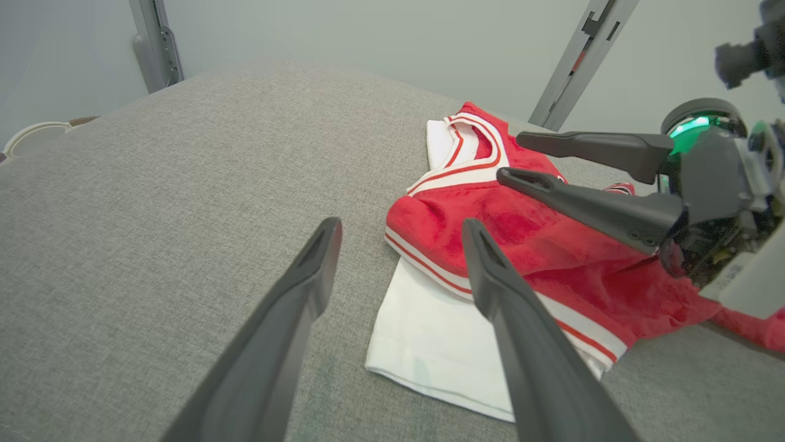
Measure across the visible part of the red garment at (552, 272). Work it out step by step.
Real span ≈ 16.5 cm
Edges: (431, 171), (634, 341)
Span in pixels = √((634 − 431)² + (341 − 171)²) = 265 px
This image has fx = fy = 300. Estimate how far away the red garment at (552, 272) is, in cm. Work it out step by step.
Distance from the camera = focal length × real span ÷ span in pixels = 300 × 16.5 ÷ 265 = 18.7 cm
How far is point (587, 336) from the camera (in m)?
0.169
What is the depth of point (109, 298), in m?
0.156
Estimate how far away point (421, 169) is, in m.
0.268
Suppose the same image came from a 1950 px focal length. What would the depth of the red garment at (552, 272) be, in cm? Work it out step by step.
Distance from the camera = focal length × real span ÷ span in pixels = 1950 × 16.5 ÷ 265 = 121.4 cm
